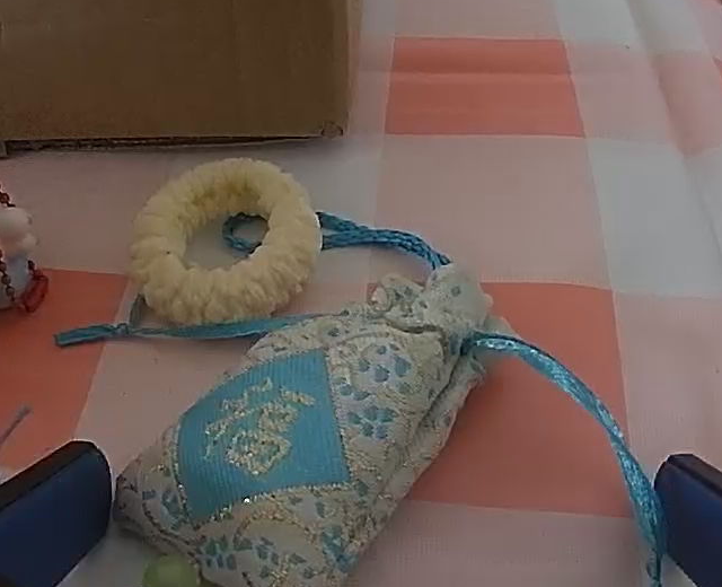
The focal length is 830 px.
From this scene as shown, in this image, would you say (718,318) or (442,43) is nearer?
(718,318)

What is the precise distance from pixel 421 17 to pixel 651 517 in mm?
192

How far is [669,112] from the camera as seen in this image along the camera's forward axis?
9.33 inches

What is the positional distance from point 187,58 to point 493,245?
0.287 feet

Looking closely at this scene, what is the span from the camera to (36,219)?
8.10 inches

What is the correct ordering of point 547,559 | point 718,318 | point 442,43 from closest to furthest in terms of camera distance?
1. point 547,559
2. point 718,318
3. point 442,43

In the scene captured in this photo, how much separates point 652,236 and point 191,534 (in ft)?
0.427

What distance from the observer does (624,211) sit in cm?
20.4

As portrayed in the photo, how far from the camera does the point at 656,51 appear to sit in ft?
0.864

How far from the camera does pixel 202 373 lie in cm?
17.2

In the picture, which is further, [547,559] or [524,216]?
[524,216]

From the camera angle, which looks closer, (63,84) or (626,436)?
(626,436)

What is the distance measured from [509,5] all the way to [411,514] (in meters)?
0.200

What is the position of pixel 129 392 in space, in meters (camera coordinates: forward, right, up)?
(0.169, -0.048, -0.021)

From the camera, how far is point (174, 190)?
0.638ft

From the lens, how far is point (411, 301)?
0.157 m

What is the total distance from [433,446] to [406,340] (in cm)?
1.9

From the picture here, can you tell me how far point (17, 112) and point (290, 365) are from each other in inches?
4.80

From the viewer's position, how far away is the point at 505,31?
0.880 ft

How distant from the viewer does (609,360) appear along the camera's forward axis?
170mm

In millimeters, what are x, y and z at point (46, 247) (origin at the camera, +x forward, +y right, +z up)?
(199, -78, 11)

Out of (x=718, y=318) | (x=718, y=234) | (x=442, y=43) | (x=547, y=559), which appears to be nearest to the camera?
(x=547, y=559)

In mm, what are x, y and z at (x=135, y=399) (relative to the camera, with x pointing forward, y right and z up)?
(168, -46, -22)
